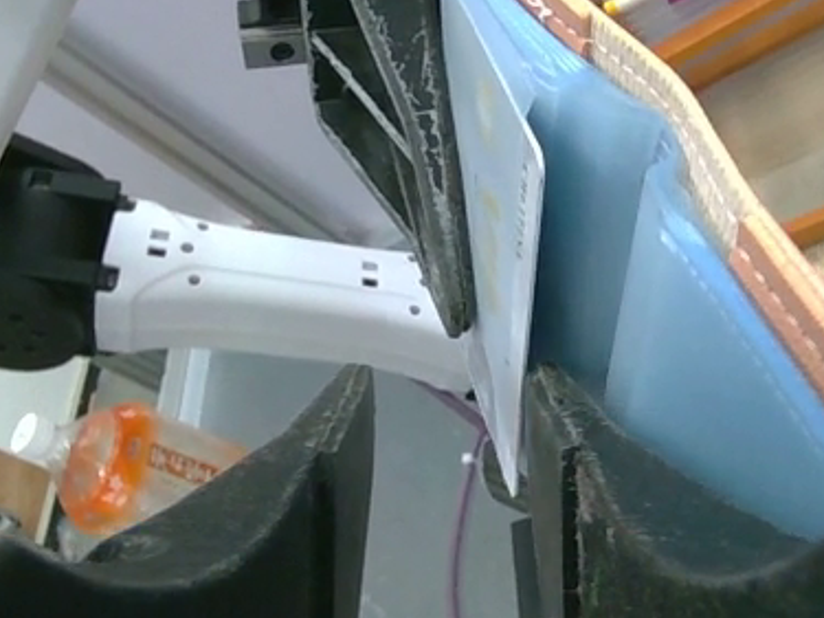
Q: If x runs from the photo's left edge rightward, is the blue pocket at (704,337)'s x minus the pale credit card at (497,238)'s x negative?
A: No.
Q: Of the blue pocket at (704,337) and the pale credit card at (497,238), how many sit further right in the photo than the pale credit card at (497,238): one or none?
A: One.
